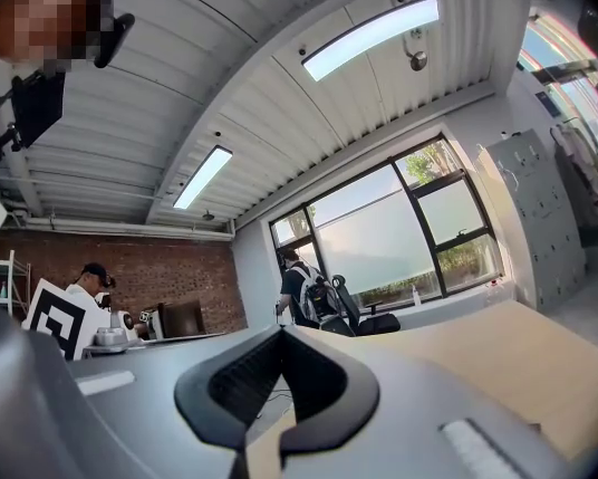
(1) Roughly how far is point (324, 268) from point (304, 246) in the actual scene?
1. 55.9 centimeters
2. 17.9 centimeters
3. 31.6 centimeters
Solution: 1. 55.9 centimeters
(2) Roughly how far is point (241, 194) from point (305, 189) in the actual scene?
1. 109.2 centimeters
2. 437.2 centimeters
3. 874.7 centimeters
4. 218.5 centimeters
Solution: 1. 109.2 centimeters
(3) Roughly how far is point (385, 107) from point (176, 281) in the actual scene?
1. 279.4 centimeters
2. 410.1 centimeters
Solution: 2. 410.1 centimeters
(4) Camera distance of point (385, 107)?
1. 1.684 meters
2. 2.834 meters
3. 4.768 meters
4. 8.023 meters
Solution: 1. 1.684 meters
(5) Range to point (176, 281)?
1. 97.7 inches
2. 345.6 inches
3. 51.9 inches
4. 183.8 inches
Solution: 1. 97.7 inches
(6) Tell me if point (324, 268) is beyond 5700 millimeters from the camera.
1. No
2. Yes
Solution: 1. No
